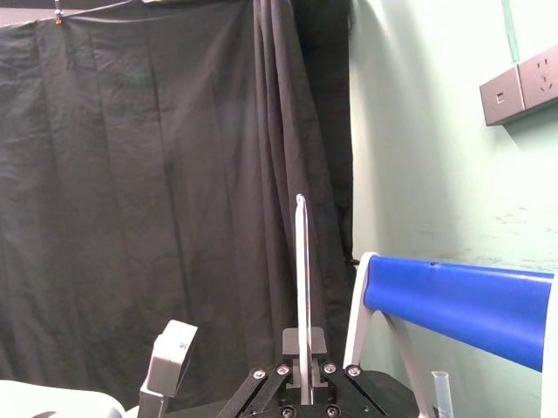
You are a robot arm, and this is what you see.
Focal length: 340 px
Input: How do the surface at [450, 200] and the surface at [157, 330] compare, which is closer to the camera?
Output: Measured from the camera, the closer of the surface at [450, 200] and the surface at [157, 330] is the surface at [450, 200].
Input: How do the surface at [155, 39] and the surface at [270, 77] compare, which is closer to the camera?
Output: Measured from the camera, the closer of the surface at [155, 39] and the surface at [270, 77] is the surface at [270, 77].
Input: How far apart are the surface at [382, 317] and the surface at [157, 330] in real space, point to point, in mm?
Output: The actual distance between the surface at [382, 317] and the surface at [157, 330] is close to 762mm.
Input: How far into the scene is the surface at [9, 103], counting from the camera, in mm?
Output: Measured from the camera, the surface at [9, 103] is 1157mm away.
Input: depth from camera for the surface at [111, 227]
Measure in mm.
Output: The range from the camera to the surface at [111, 227] is 1142mm.
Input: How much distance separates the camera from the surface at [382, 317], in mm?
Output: In camera coordinates, the surface at [382, 317] has a depth of 1182mm.
